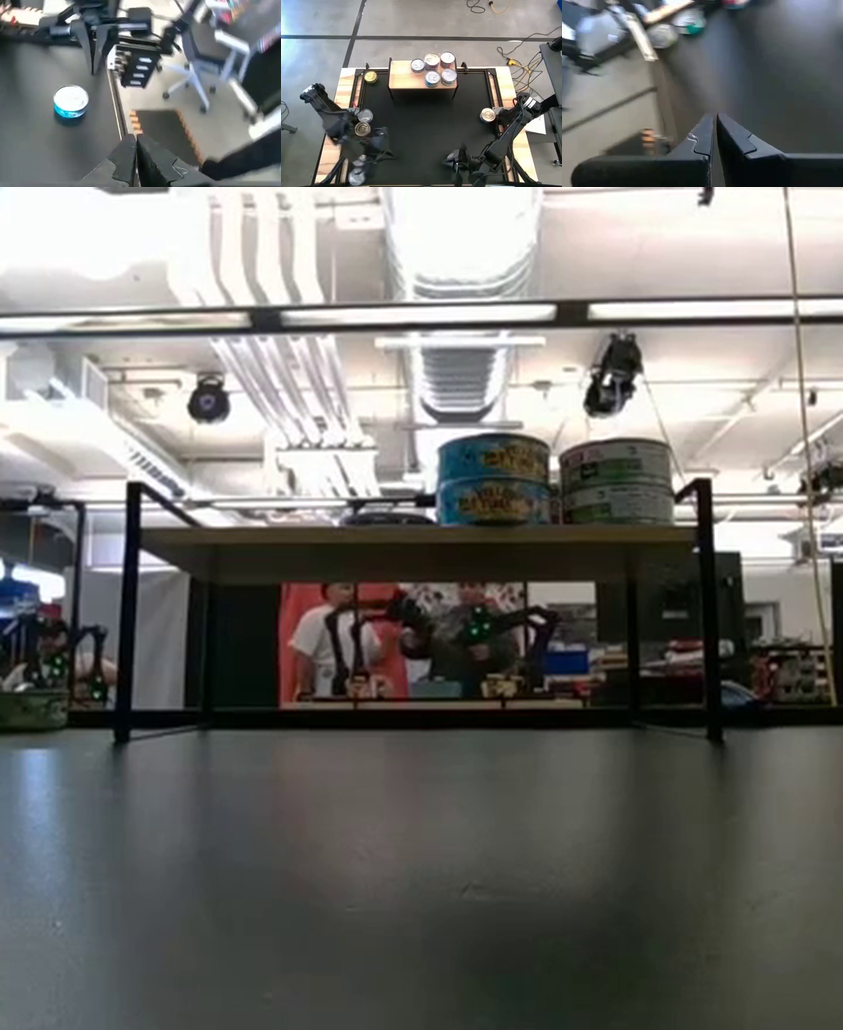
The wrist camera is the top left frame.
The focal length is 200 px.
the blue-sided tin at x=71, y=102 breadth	8.3 cm.
